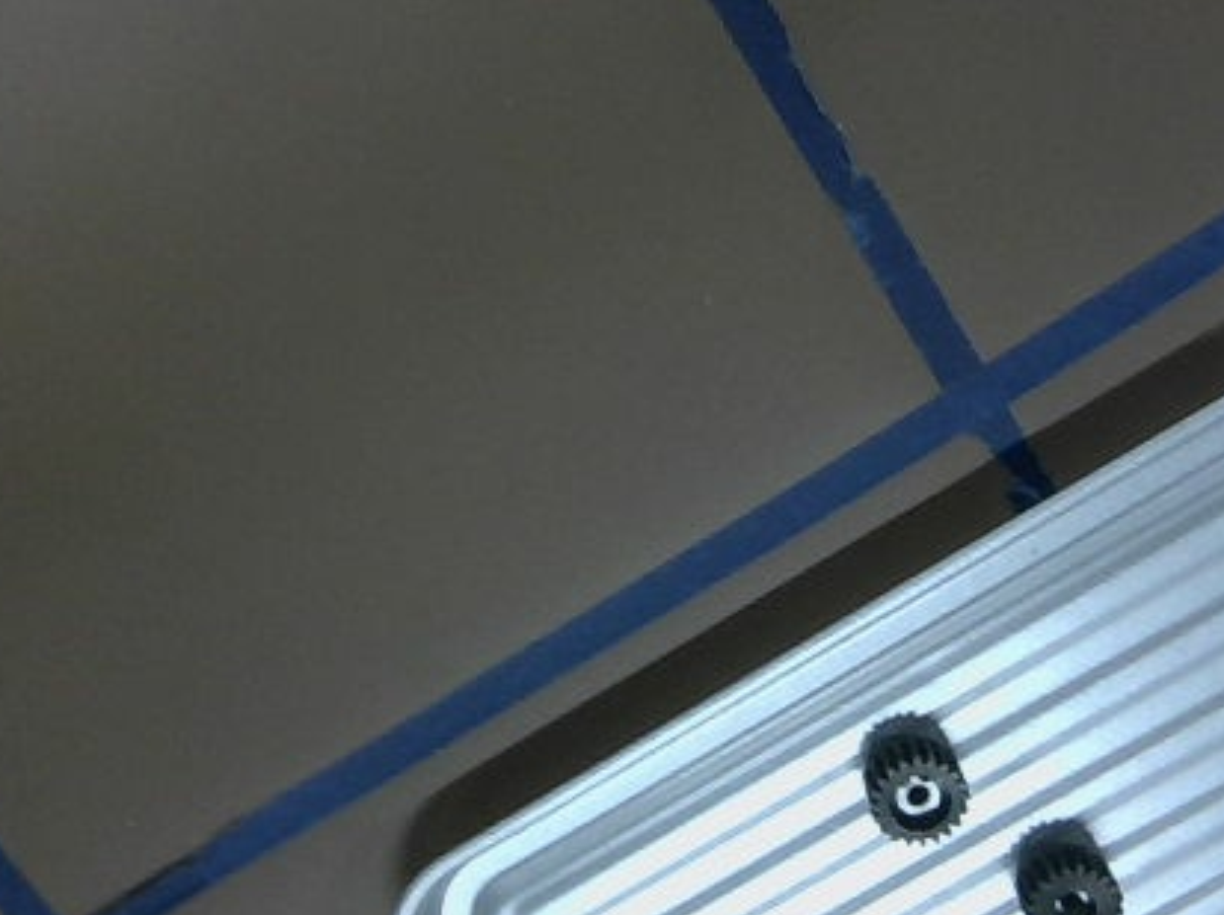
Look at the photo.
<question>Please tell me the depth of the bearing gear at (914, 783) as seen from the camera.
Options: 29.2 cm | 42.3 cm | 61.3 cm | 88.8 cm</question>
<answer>29.2 cm</answer>
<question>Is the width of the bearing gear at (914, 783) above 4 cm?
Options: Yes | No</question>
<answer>No</answer>
